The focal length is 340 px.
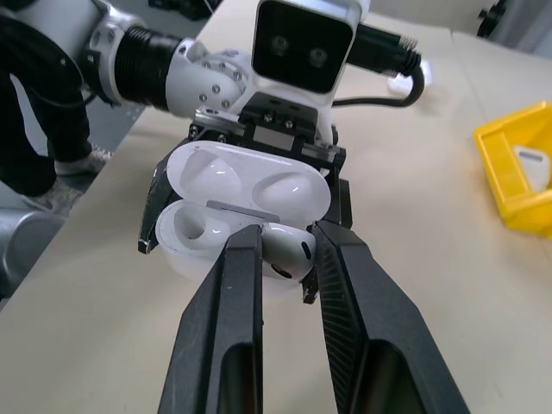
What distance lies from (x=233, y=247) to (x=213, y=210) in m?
0.037

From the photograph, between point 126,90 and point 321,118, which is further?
point 126,90

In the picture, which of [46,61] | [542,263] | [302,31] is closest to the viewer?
[302,31]

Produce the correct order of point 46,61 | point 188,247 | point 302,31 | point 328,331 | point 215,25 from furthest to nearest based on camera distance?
point 215,25
point 46,61
point 302,31
point 188,247
point 328,331

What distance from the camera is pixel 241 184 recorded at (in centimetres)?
12.5

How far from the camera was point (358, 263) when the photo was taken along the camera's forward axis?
7.2cm

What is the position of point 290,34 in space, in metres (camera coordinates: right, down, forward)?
(0.009, -0.073, 0.144)

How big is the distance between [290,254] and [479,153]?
1.257 ft

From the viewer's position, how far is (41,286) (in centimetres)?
20.1

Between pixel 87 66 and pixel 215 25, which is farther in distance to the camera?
pixel 215 25

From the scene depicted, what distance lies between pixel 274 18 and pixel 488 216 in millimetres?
294

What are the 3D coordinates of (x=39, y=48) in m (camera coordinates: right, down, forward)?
(-0.152, -0.103, 0.221)

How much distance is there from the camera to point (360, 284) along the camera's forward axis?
0.067 m

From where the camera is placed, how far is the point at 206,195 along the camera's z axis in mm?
122

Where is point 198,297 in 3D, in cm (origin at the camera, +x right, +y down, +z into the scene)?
(-1.4, 1.8, 6.7)

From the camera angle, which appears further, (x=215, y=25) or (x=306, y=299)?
(x=215, y=25)

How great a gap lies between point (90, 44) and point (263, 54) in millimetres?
149

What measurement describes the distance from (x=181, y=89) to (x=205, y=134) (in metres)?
0.098

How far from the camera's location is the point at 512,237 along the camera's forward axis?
1.026 ft

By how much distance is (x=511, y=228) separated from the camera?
319mm

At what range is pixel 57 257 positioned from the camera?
0.215 m

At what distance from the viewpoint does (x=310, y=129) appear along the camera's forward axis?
160 millimetres

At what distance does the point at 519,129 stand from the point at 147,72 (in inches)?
14.97
